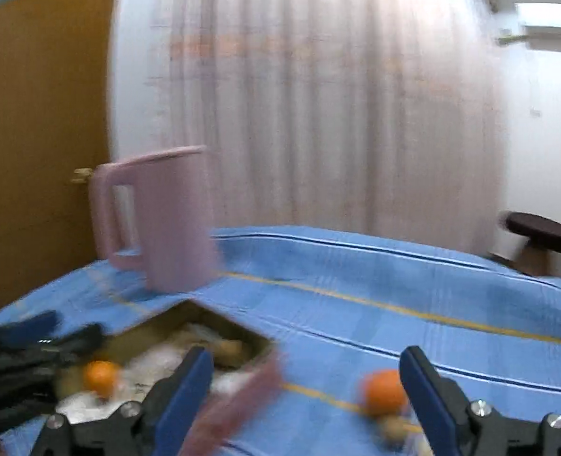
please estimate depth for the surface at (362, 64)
118.2cm
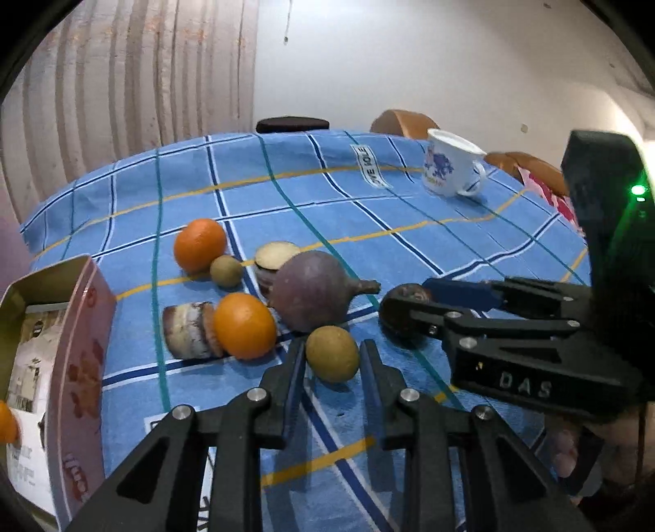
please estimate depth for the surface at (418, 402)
7.3cm
